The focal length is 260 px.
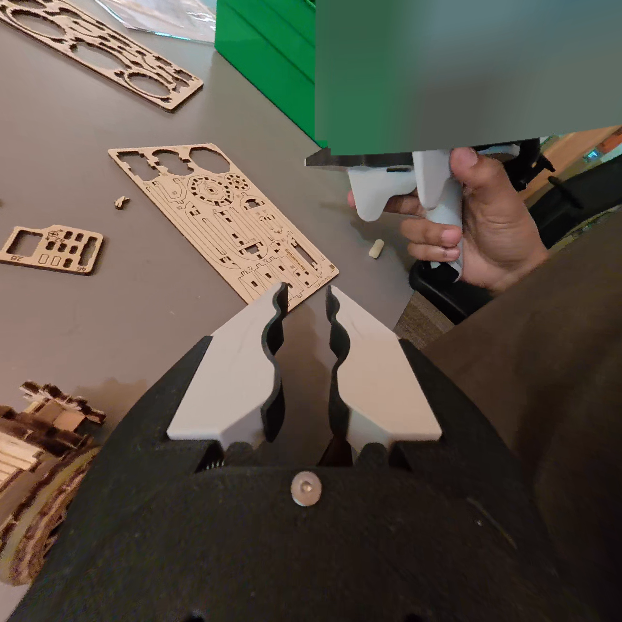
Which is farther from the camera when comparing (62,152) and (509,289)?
(509,289)

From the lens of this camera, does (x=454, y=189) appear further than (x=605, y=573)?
Yes

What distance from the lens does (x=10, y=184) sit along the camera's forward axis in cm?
14.1

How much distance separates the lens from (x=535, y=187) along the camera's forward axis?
6.573 ft

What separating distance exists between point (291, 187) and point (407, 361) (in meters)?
0.235

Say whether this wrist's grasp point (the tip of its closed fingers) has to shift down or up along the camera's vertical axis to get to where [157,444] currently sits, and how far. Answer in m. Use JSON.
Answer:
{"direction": "down", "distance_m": 0.046}

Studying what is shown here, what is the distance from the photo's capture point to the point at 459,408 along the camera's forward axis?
70 mm

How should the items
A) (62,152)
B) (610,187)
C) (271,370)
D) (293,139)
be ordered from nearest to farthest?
(271,370) → (62,152) → (293,139) → (610,187)

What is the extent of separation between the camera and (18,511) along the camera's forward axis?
0.226 ft

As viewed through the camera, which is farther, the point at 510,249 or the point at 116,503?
the point at 510,249

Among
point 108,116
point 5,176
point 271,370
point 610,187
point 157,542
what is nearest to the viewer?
point 157,542

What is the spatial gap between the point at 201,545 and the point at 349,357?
58 millimetres

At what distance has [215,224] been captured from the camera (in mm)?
192

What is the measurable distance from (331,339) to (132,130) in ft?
0.758

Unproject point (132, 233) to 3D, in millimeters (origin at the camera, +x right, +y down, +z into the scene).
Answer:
(-109, -47, 160)

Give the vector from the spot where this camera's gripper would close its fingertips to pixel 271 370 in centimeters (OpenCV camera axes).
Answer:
(-1.2, 3.3, -7.2)

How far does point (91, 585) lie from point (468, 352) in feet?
0.687

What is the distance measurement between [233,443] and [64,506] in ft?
0.187

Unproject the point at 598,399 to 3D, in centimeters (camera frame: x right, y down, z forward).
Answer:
(12.4, 3.8, 11.2)

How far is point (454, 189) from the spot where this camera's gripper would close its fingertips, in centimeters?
15.3

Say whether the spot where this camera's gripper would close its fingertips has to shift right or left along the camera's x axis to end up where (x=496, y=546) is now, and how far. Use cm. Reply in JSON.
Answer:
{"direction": "right", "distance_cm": 3.1}

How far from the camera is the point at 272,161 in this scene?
27.3cm

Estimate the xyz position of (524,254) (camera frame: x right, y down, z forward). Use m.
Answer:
(0.177, -0.046, 0.216)

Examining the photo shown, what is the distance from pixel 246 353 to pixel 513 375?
15.2cm

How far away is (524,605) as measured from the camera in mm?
38

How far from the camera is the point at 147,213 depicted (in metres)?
0.172

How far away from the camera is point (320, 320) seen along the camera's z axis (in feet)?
0.634
